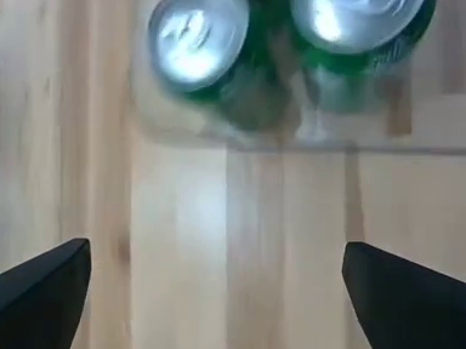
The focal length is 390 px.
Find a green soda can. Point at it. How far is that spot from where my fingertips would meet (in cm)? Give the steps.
Where the fingertips would meet: pixel (218, 261), depth ≈ 11.0 cm
Green soda can: pixel (209, 55), depth ≈ 18.8 cm
Forward = object depth - fingertip depth = 18.8 - 11.0 = 7.8 cm
Right of the fingertips ≈ 0.3 cm
Down from the fingertips ≈ -8.5 cm
Distance = √(forward² + right² + down²) = √(7.8² + 0.3² + (-8.5)²) = 11.5 cm
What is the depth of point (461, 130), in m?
0.258
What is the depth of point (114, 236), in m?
0.356
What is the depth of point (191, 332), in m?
0.330
